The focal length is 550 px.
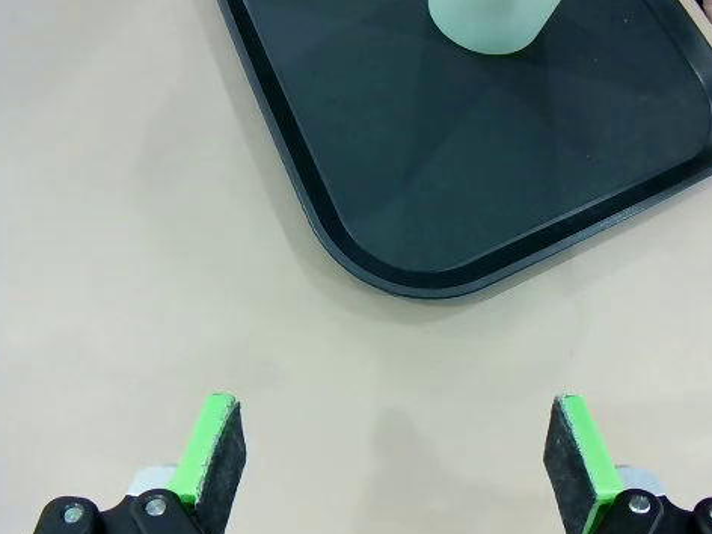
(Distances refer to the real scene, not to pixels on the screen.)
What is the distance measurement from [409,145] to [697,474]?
232 mm

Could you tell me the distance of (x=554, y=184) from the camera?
0.263 m

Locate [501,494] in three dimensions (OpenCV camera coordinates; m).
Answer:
(0.067, 0.107, 0.235)

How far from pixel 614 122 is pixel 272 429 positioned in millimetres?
239

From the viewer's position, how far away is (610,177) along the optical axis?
264 mm

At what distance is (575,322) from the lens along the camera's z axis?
0.252 meters

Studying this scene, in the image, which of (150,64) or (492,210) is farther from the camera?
(150,64)

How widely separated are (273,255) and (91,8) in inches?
8.05

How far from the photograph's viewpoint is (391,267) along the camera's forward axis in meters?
0.253

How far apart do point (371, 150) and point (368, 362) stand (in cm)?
10.3

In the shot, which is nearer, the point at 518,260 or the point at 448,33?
the point at 518,260

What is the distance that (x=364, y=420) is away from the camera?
0.242m

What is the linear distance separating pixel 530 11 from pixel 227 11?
0.160 meters

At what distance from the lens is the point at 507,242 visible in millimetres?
256

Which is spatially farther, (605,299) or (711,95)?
(711,95)

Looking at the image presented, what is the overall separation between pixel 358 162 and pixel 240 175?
5.9cm

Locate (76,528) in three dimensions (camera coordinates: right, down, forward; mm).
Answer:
(-53, 49, 86)

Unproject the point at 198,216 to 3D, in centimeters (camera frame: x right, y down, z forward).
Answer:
(-7.8, -2.4, 26.1)

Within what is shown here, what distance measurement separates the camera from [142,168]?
266 mm

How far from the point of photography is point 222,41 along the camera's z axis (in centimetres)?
28.2

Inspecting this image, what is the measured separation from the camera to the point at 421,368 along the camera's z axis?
0.811 ft
